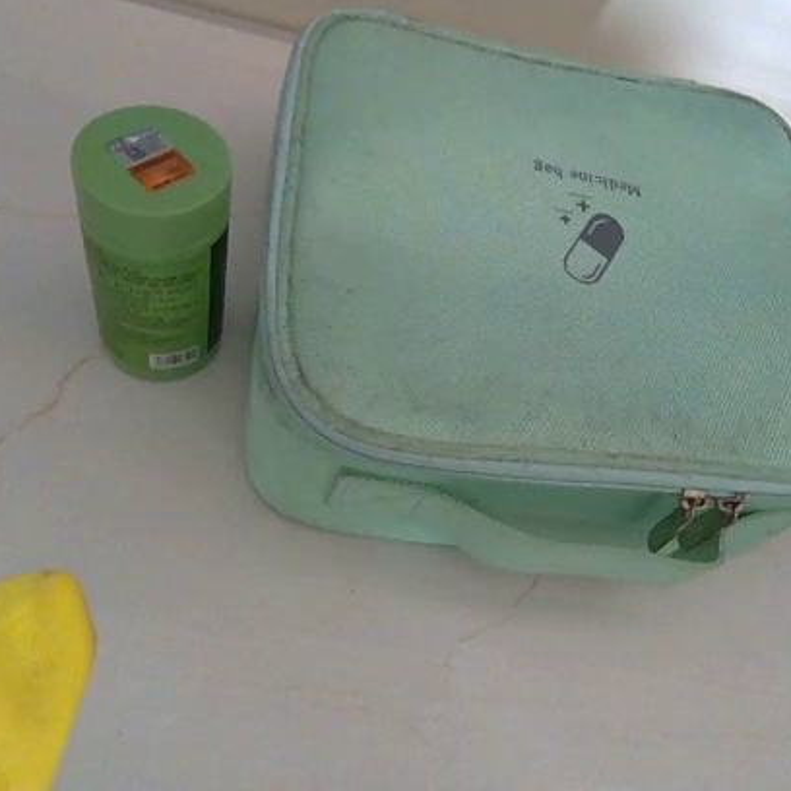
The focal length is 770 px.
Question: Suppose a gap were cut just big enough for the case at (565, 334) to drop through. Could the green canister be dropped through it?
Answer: yes

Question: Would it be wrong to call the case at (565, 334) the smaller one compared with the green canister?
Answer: yes

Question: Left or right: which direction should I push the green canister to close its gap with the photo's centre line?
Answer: right

